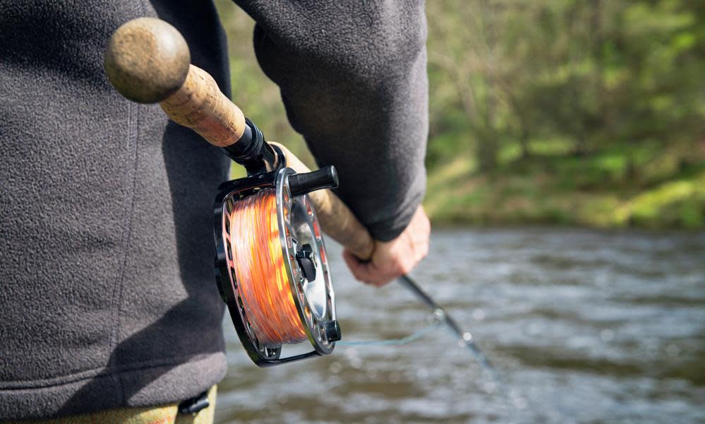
Euclidean the fishing rod @ 254,204–the cork rod grip @ 204,109 ... 12.1 cm
the fishing rod camera range ... 74.8 cm
